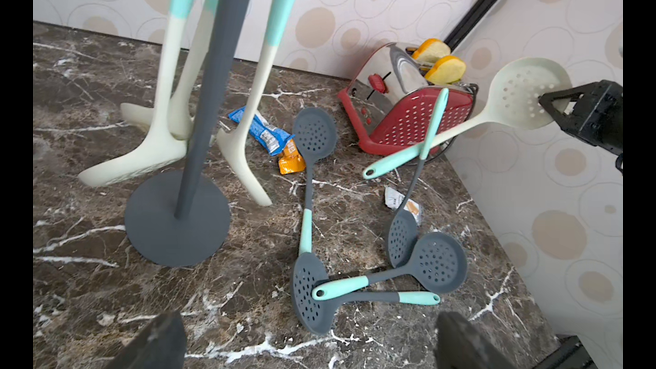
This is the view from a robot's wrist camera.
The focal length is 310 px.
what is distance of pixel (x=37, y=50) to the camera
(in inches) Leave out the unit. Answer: 17.5
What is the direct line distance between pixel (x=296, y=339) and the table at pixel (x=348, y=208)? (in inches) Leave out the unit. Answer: 9.6
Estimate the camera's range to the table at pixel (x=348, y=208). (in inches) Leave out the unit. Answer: 23.8
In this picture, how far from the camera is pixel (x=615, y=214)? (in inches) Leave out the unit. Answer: 26.6
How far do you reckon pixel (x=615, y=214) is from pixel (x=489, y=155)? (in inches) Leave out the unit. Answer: 10.9
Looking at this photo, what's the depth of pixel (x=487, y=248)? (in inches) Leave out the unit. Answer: 29.9
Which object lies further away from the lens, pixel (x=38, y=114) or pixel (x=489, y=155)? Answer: pixel (x=489, y=155)
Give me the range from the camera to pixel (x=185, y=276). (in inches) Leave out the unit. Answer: 15.7
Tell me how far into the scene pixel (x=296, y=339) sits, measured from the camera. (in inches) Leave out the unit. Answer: 17.1
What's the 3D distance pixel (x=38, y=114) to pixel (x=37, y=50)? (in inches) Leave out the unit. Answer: 5.0
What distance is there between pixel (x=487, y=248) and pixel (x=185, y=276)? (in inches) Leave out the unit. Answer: 26.1
